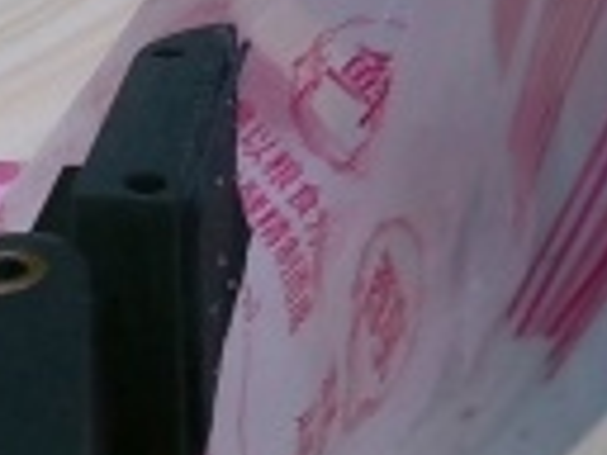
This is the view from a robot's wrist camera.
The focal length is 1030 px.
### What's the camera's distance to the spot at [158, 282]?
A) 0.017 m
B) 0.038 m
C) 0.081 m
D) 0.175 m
C)

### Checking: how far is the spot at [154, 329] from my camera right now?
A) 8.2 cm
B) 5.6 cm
A)

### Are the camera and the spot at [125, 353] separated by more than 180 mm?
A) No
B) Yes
A)

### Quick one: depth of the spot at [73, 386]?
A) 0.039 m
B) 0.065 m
B)

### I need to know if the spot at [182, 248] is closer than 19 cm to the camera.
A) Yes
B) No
A)

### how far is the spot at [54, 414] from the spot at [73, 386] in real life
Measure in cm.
0.3 cm

